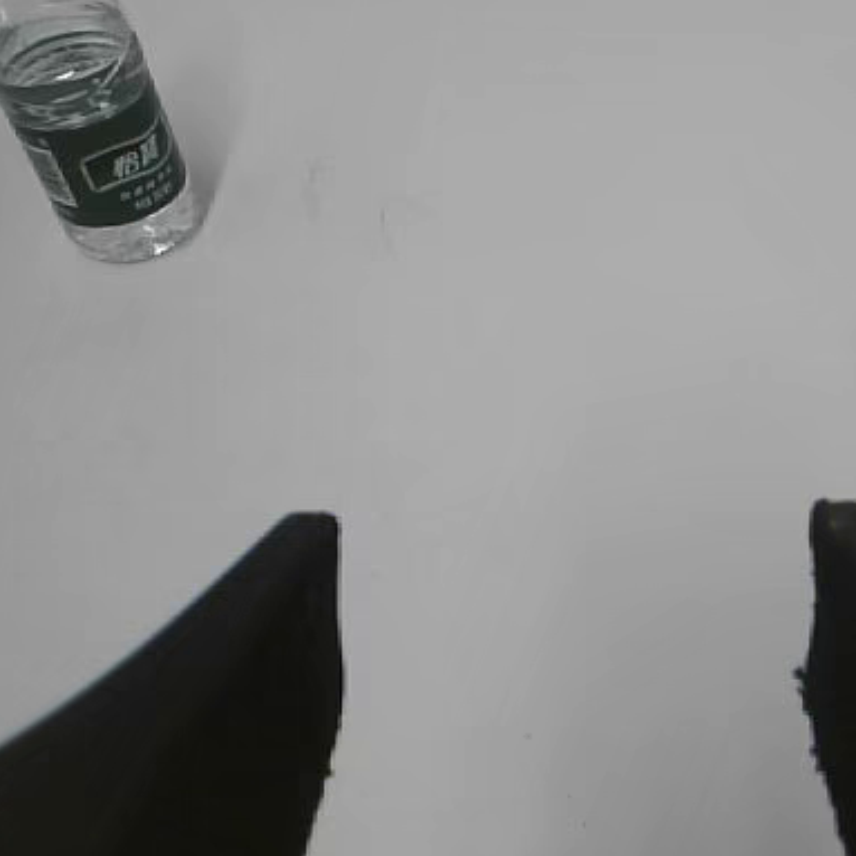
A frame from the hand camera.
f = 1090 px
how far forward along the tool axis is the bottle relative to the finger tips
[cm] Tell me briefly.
32.1 centimeters from the fingertips.
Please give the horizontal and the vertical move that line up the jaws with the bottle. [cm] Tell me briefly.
18.4 centimeters to the left and 0.8 centimeters up, roughly.
